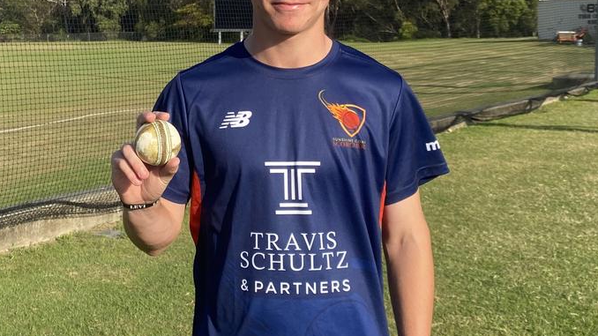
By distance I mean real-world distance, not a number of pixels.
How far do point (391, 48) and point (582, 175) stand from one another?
3.73 m

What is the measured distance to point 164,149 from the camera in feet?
5.02

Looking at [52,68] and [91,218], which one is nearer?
[91,218]

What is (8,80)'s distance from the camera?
22.9m

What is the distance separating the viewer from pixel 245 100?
1704 millimetres

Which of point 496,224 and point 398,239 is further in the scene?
point 496,224

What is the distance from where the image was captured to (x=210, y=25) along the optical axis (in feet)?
25.5

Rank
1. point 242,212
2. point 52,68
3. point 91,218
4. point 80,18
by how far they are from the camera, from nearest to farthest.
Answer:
point 242,212
point 91,218
point 80,18
point 52,68

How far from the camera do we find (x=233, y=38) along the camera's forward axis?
7778 millimetres

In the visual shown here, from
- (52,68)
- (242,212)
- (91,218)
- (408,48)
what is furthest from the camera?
(52,68)

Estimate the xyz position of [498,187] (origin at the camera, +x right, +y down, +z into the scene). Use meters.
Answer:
(1.85, 0.18, 7.41)

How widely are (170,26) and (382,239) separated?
246 inches

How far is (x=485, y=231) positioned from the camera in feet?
19.7

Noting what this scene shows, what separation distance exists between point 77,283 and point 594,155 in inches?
243

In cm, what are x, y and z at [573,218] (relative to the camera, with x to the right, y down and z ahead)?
(217, 40, 637)

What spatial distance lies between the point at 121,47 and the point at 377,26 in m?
3.68

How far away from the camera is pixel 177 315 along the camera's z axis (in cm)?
437

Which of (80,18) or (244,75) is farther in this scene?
(80,18)

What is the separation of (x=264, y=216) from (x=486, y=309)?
3126mm

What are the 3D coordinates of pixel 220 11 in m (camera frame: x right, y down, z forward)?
(-0.80, -1.60, 7.73)

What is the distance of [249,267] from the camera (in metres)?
1.69

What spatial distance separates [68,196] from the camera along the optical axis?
6.48 meters

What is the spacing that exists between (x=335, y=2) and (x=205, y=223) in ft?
26.2
